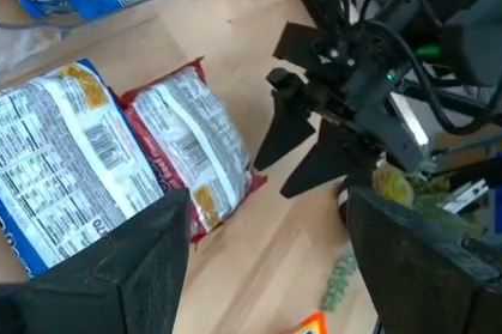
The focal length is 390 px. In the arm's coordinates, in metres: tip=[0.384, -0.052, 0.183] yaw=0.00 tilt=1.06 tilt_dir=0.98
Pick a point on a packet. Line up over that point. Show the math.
Packet: pixel (41, 143)
Going straight down, the gripper lands at: (30, 272)
Error right in the picture: about -0.021 m (measured parallel to the ground, though from here the point appears right of the landing spot)
Error up in the picture: about 0.067 m
Picture right, in the arm's axes = (cos(yaw), sin(yaw)) = (cos(0.00), sin(0.00)) = (1.000, 0.000)
Picture up, in the arm's axes = (-sin(yaw), cos(yaw)) = (0.000, 1.000)
Move = error right * picture right + error up * picture up = -0.021 * (1.000, 0.000) + 0.067 * (0.000, 1.000) = (-0.021, 0.067) m
Goal = tip + move = (0.384, -0.052) + (-0.021, 0.067) = (0.363, 0.015) m
Distance to move = sqrt((-0.021)^2 + 0.067^2) = 0.070 m
Lined up to begin with (within 0.02 m)? 0.070 >= 0.02, so no
